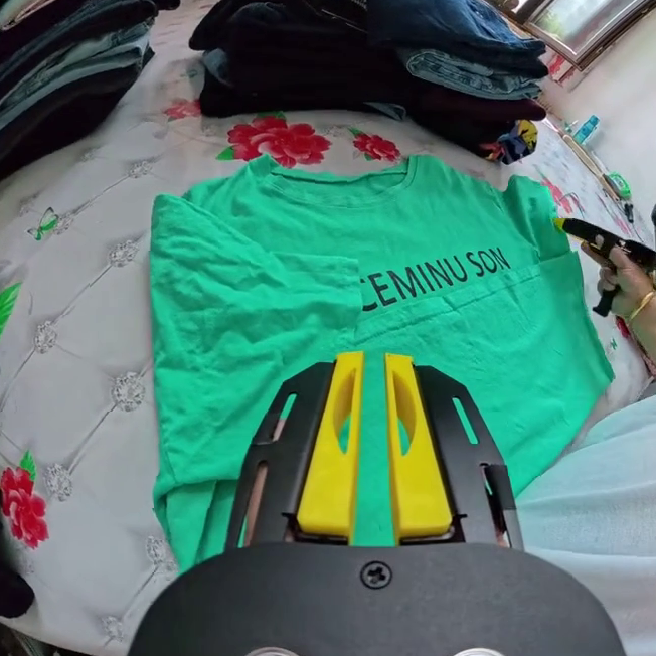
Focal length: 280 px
**Question:** If I'm looking through this camera, how far away is point x=507, y=217, in meters?
**Answer:** approximately 0.523 m

**Question:** Range to point x=283, y=320, in meters?
**Answer:** approximately 0.298 m

**Question:** please estimate depth for point x=281, y=446
[meters]
**Answer:** approximately 0.079 m

**Question:** farther from camera: point x=493, y=141 or point x=252, y=151?
**Answer:** point x=493, y=141

**Question:** Farther one, point x=603, y=393 or point x=179, y=456?
**Answer:** point x=603, y=393

**Question:** How far apart, point to point, are point x=603, y=393 and point x=179, y=456, in meters?
**Answer:** approximately 0.773 m

